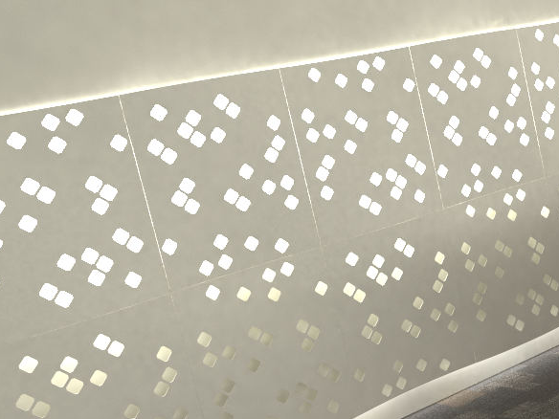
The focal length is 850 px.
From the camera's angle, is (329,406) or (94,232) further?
(329,406)

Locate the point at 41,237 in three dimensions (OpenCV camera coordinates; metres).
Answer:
(-0.71, 0.09, 2.61)

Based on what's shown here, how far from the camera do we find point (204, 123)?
2.88 metres

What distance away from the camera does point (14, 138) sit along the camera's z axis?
8.72 ft

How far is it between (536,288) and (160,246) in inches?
67.1

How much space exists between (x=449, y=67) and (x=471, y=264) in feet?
2.67

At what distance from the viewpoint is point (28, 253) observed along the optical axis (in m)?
2.59

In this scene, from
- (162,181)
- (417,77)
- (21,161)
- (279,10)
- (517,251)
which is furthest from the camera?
(517,251)

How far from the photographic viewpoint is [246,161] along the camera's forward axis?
2.95m

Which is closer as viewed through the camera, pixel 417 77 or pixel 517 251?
pixel 417 77

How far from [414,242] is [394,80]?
2.07 feet

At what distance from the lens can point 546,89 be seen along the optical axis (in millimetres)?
3681

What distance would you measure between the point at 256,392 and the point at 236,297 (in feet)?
1.10

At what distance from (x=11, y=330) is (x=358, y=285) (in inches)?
48.5

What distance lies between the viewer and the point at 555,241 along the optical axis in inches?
144

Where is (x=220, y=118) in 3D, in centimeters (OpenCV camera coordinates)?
(-20, -31, 291)

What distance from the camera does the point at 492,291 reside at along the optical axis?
346cm

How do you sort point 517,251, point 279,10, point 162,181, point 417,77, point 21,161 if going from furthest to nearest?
point 517,251 > point 417,77 > point 279,10 > point 162,181 > point 21,161

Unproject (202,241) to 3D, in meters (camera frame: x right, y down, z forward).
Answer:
(-0.26, 0.11, 2.87)

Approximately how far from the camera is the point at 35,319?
2574 millimetres

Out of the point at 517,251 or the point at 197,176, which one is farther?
the point at 517,251

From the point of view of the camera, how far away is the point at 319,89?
10.3ft

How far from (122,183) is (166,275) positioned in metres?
0.33
